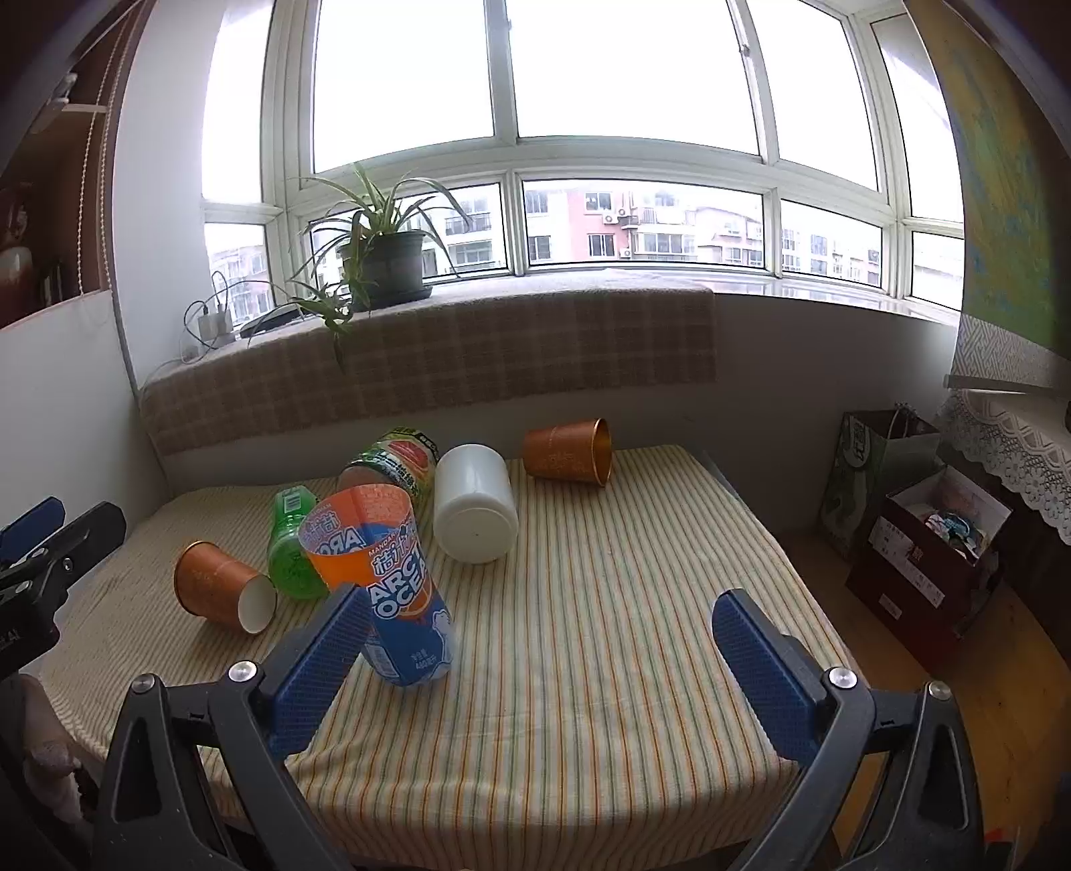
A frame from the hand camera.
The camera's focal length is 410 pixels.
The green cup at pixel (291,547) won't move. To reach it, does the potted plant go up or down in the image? down
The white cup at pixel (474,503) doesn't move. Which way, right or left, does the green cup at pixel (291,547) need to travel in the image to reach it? right
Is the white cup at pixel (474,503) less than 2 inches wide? no
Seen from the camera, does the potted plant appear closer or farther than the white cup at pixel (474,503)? farther
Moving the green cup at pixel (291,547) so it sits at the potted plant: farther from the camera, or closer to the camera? farther
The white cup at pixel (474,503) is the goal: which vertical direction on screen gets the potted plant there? down
